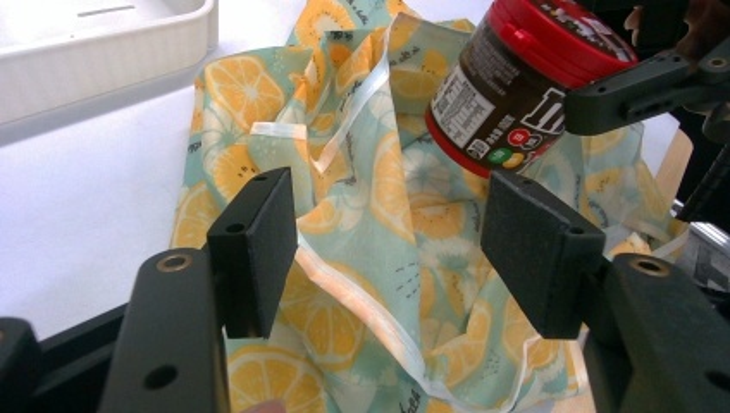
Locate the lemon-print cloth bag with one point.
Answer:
[371,215]

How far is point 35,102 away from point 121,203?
0.069m

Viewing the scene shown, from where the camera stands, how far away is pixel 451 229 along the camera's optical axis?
0.208m

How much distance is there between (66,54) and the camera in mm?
178

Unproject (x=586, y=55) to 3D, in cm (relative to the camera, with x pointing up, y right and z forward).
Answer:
(5.6, 8.2, 13.8)

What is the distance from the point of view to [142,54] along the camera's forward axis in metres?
0.207

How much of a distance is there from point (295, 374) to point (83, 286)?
97mm

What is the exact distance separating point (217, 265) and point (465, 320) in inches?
5.43

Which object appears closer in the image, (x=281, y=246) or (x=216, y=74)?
(x=281, y=246)

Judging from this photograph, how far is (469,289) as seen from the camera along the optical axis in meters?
0.192

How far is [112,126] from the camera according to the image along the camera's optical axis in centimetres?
20.1

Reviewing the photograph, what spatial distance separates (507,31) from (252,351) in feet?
0.521

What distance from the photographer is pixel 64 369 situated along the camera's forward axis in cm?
6.2

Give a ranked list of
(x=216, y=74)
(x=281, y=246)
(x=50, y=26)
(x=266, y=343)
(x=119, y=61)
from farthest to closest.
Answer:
(x=50, y=26) → (x=119, y=61) → (x=216, y=74) → (x=266, y=343) → (x=281, y=246)

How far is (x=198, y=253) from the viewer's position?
0.248 feet

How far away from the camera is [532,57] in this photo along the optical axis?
5.63 inches

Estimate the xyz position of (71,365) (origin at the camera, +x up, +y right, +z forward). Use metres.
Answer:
(-0.027, -0.050, 0.063)

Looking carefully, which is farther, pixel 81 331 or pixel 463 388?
pixel 463 388
